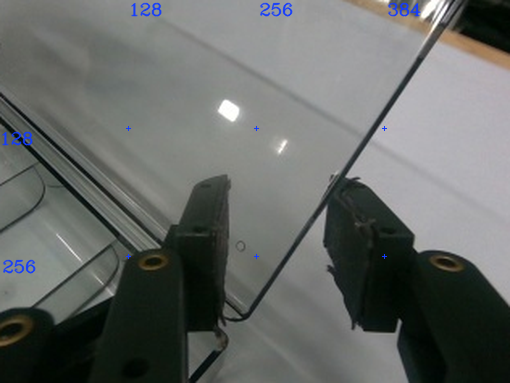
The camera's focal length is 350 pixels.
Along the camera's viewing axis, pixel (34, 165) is 18.6 cm out.
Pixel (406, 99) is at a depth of 24.8 cm.
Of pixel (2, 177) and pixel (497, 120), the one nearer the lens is pixel (2, 177).
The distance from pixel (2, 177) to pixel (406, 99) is 25.5 cm.
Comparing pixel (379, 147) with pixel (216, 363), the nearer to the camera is pixel (216, 363).
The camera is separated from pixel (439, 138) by 22.7 cm.
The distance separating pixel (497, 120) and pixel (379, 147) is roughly 9.5 cm.
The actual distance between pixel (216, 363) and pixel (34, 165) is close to 14.2 cm.
